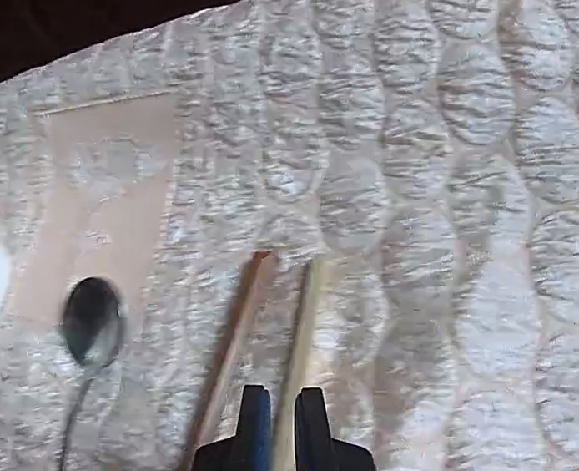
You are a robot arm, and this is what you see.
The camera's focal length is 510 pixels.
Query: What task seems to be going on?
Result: The gripper seems to be about to pick up one of the sticks.
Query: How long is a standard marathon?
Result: About 42.2 km
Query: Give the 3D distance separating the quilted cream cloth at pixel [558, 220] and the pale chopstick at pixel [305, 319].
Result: About 105 millimeters
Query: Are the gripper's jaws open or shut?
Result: Slightly open
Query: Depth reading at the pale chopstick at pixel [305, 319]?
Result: About 193 millimeters
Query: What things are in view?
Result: A dark metal spoon, a reddish-brown stick, a pale yellowish stick, a textured cream cloth and the gripper's black jaws.
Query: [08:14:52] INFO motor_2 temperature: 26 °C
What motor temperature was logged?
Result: 26 °C
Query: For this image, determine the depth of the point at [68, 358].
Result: About 222 millimeters
